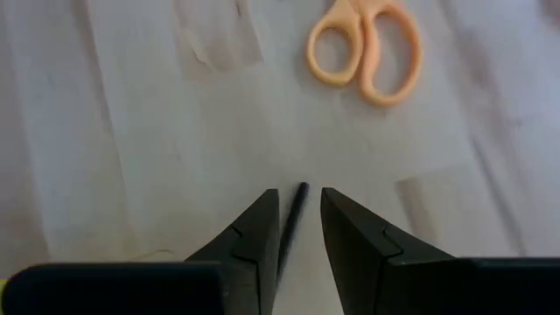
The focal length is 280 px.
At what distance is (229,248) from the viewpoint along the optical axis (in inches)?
2.48

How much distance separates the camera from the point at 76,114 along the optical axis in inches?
6.08

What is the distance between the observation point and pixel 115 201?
0.482 feet

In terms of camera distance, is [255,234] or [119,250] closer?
[255,234]

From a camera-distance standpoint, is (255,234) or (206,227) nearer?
(255,234)

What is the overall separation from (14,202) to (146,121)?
0.082 m

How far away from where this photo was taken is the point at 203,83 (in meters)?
0.153

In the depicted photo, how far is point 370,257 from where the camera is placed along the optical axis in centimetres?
6.4

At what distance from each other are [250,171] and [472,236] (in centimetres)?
11.2

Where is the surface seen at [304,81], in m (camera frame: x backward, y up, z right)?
(-0.150, 0.040, 0.013)

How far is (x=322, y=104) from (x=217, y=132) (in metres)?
0.056

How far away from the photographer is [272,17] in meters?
0.155

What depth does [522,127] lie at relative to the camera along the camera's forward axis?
0.461 feet

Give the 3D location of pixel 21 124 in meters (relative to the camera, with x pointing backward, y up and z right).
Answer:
(-0.155, 0.019, -0.142)

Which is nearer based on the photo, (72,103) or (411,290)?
(411,290)

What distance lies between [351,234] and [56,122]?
167mm

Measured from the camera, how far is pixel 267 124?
14.8 cm
